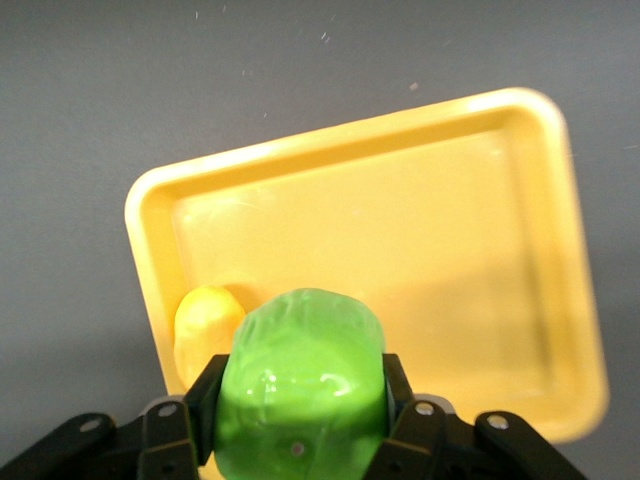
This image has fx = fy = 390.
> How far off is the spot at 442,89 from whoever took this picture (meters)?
0.303 meters
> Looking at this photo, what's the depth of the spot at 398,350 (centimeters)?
32.1 centimeters
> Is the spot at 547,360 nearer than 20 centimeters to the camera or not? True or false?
false
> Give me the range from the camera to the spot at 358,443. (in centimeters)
12.5 centimeters
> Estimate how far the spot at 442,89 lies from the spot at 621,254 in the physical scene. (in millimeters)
193 millimeters
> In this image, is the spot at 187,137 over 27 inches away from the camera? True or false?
false
